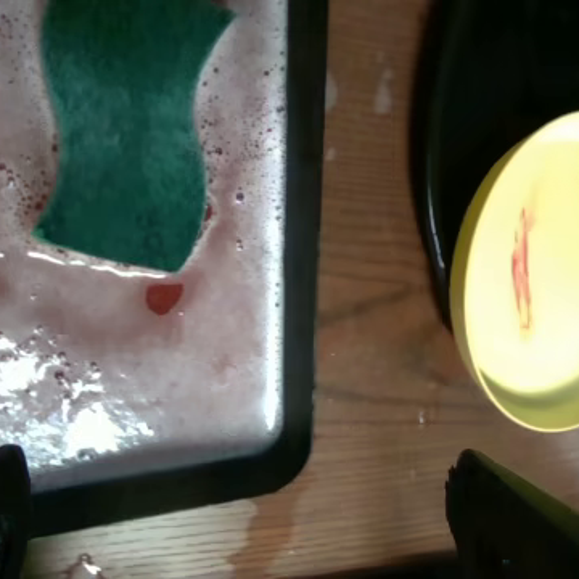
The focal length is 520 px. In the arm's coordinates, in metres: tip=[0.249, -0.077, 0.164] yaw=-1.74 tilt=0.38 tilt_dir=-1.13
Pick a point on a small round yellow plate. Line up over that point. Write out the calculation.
Small round yellow plate: pixel (570, 224)
Spot straight below the gripper: (131, 280)
Gap right in the picture ≈ 0.270 m
Gap up in the picture ≈ 0.020 m
Picture right, in the arm's axes = (cos(yaw), sin(yaw)) = (cos(-1.74), sin(-1.74)) = (-0.168, -0.986)
Picture up, in the arm's axes = (-sin(yaw), cos(yaw)) = (0.986, -0.168)
Move = gap right × picture right + gap up × picture up = 0.270 × (-0.168, -0.986) + 0.020 × (0.986, -0.168) = (-0.026, -0.270) m
New position = tip + move = (0.249, -0.077) + (-0.026, -0.270) = (0.223, -0.347) m
Distance to move = √((-0.026)² + (-0.270)²) = 0.271 m
Lined up to begin with (within 0.02 m)? 0.271 ≥ 0.02, so no
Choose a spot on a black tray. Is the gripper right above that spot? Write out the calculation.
Black tray: pixel (87, 505)
Spot straight below the gripper: (131, 280)
Gap right in the picture ≈ -0.027 m
Gap up in the picture ≈ -0.110 m
Picture right, in the arm's axes = (cos(yaw), sin(yaw)) = (cos(-1.74), sin(-1.74)) = (-0.168, -0.986)
Picture up, in the arm's axes = (-sin(yaw), cos(yaw)) = (0.986, -0.168)
Move = gap right × picture right + gap up × picture up = -0.027 × (-0.168, -0.986) + (-0.110) × (0.986, -0.168) = (-0.104, 0.045) m
New position = tip + move = (0.249, -0.077) + (-0.104, 0.045) = (0.145, -0.032) m
Distance to move = √((-0.104)² + 0.045²) = 0.113 m
Lined up (within 0.02 m)? 0.113 ≥ 0.02, so no
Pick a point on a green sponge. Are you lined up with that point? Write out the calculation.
Green sponge: pixel (127, 47)
Spot straight below the gripper: (131, 280)
Gap right in the picture ≈ 0.000 m
Gap up in the picture ≈ 0.098 m
Picture right, in the arm's axes = (cos(yaw), sin(yaw)) = (cos(-1.74), sin(-1.74)) = (-0.168, -0.986)
Picture up, in the arm's axes = (-sin(yaw), cos(yaw)) = (0.986, -0.168)
Move = gap right × picture right + gap up × picture up = 0.000 × (-0.168, -0.986) + 0.098 × (0.986, -0.168) = (0.097, -0.016) m
New position = tip + move = (0.249, -0.077) + (0.097, -0.016) = (0.346, -0.093) m
Distance to move = √(0.097² + (-0.016)²) = 0.098 m
Lined up (within 0.02 m)? 0.098 ≥ 0.02, so no
